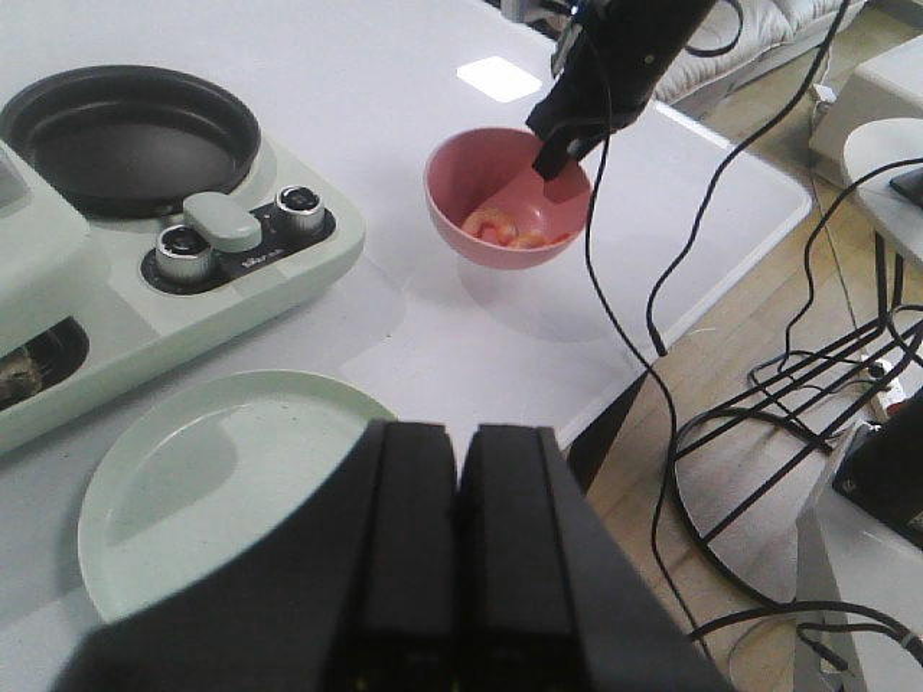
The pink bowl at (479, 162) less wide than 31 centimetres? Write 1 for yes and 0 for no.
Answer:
1
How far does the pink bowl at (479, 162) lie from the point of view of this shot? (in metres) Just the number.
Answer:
0.593
